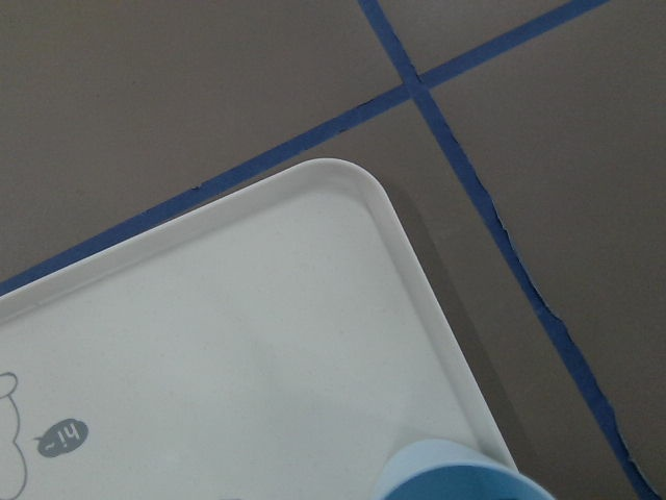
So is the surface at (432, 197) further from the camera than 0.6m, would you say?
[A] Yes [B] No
[B] No
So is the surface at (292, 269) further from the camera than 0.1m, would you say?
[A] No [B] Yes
[B] Yes
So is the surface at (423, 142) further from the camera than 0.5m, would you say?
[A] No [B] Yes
[A] No
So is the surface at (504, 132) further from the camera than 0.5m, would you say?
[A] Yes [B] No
[B] No
